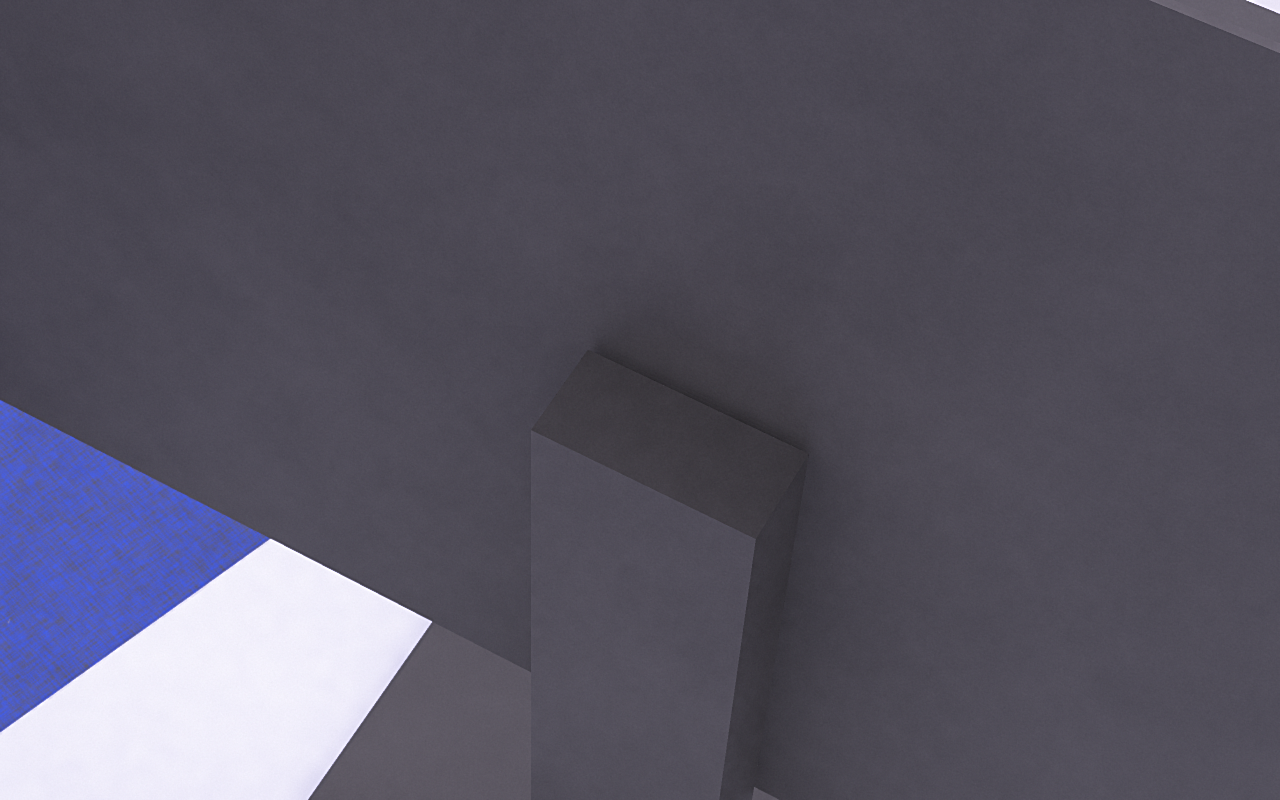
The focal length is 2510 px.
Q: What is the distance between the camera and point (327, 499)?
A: Close to 26.9 inches.
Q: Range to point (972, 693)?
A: It's 23.1 inches away.
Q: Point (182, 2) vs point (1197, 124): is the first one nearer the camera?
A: no
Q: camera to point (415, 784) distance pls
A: That's 31.2 inches.
